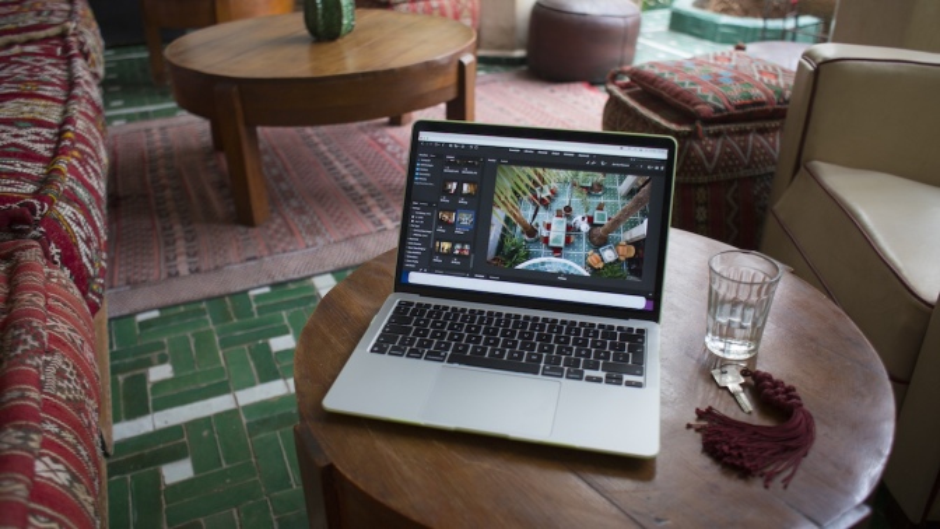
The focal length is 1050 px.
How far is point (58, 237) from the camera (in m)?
1.40
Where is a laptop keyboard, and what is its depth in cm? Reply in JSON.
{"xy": [515, 343], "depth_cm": 105.3}
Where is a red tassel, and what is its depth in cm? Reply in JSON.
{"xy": [760, 438], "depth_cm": 94.0}
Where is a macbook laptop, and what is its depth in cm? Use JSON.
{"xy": [525, 288], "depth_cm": 110.0}
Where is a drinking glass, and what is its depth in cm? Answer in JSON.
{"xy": [739, 301], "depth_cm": 104.6}
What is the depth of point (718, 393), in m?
1.01
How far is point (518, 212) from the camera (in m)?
1.10
